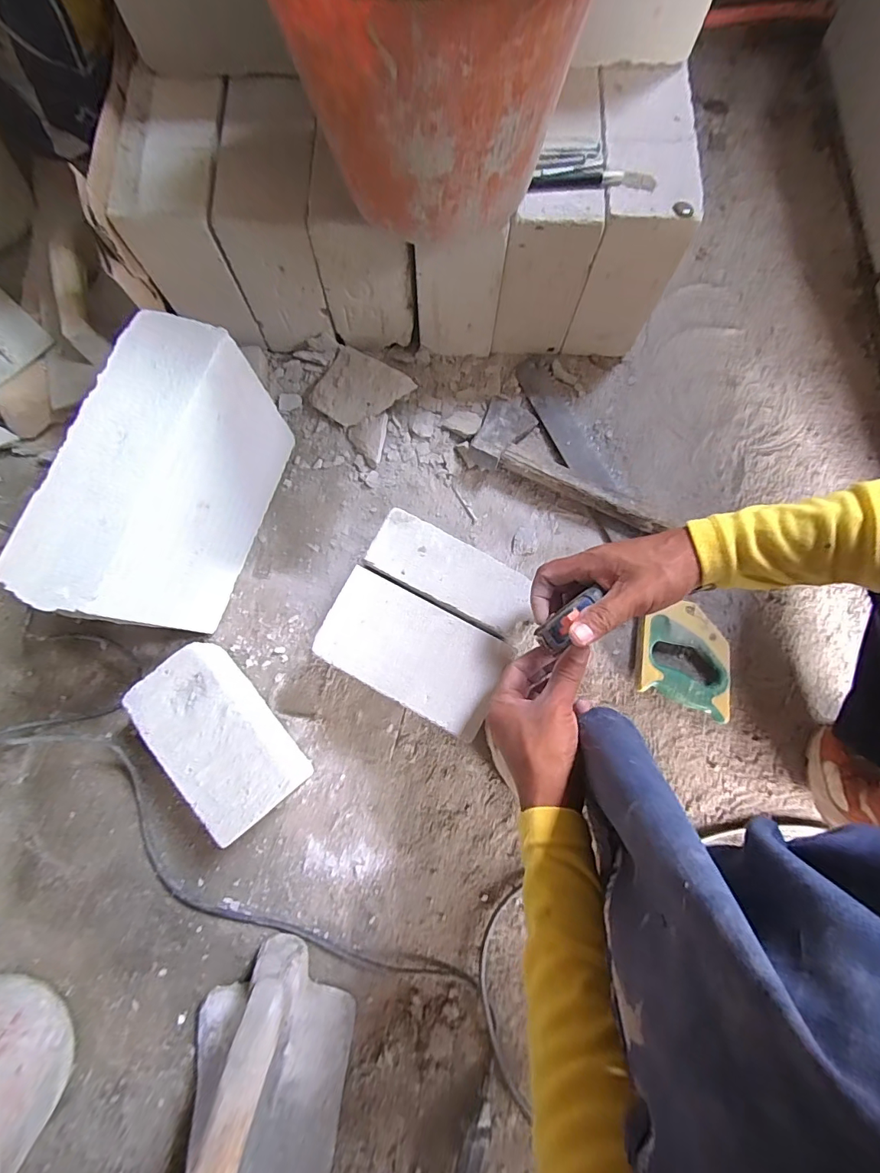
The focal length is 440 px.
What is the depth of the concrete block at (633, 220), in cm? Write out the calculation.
Edges: (662, 68), (622, 357)
Physical size: about 37.8 cm
Apparent size = sqrt((662 - 622)^2 + (357 - 68)^2) = 292 px
Depth = focal length * physical size / apparent size = 440 * 37.8 / 292 = 57.0 cm
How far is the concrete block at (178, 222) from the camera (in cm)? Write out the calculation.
Edges: (136, 66), (264, 345)
Physical size: about 38.5 cm
Apparent size = sqrt((264 - 136)^2 + (345 - 66)^2) = 307 px
Depth = focal length * physical size / apparent size = 440 * 38.5 / 307 = 55.2 cm
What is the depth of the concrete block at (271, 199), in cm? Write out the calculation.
Edges: (254, 78), (277, 352)
Physical size: about 34.9 cm
Apparent size = sqrt((277 - 254)^2 + (352 - 78)^2) = 275 px
Depth = focal length * physical size / apparent size = 440 * 34.9 / 275 = 55.8 cm
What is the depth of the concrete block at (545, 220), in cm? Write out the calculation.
Edges: (596, 69), (501, 354)
Physical size: about 38.7 cm
Apparent size = sqrt((596 - 501)^2 + (354 - 69)^2) = 300 px
Depth = focal length * physical size / apparent size = 440 * 38.7 / 300 = 56.8 cm
